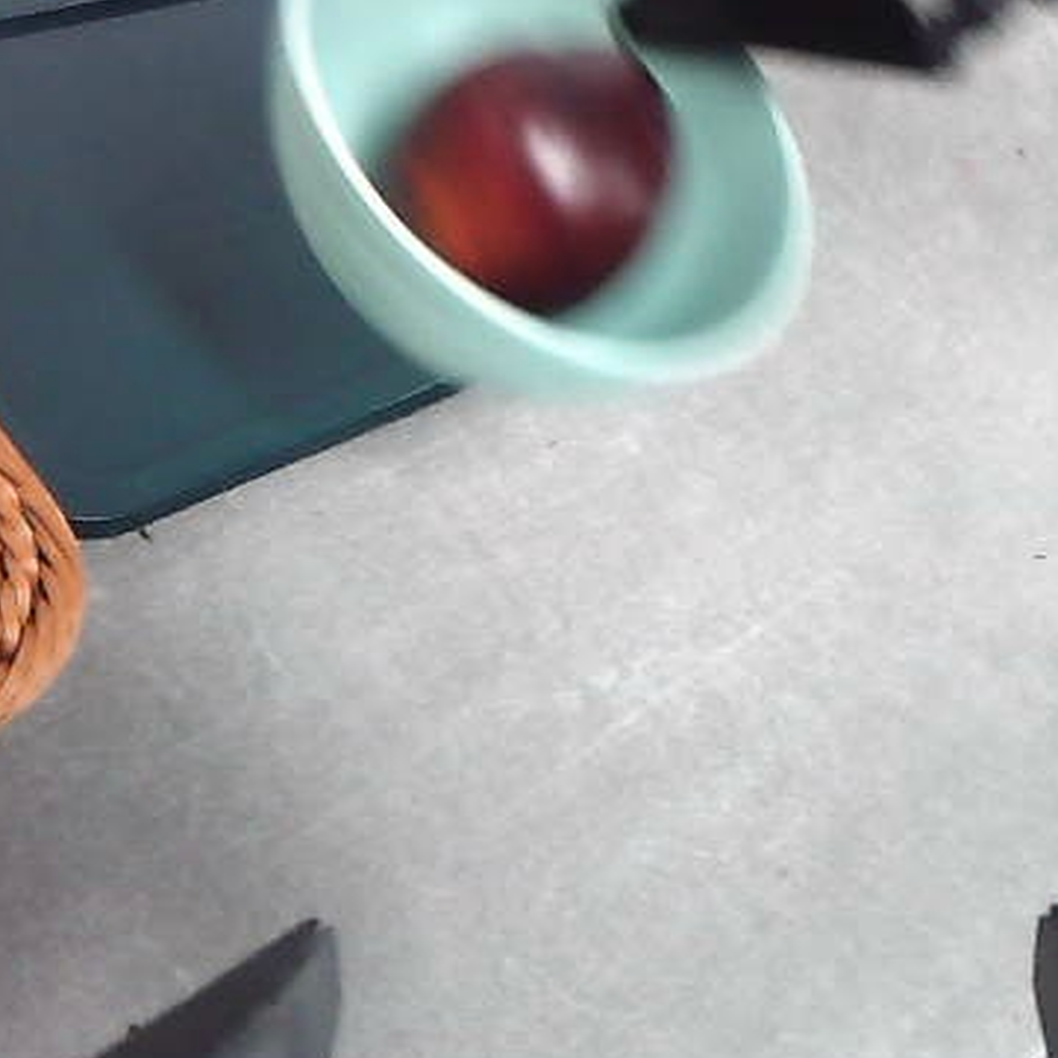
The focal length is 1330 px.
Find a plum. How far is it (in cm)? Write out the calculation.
Pixel: (545, 163)
Opposite edges: (456, 77), (632, 253)
Span in the image = sqrt((632 - 456)^2 + (253 - 77)^2) = 249 px
Real span ≈ 5.9 cm
Depth = focal length * real span / span in the image = 1330 * 5.9 / 249 = 31.5 cm
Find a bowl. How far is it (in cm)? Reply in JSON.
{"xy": [700, 307], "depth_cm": 33.5}
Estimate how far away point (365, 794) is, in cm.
33.0
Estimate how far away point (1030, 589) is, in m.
0.462
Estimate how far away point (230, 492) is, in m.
0.350
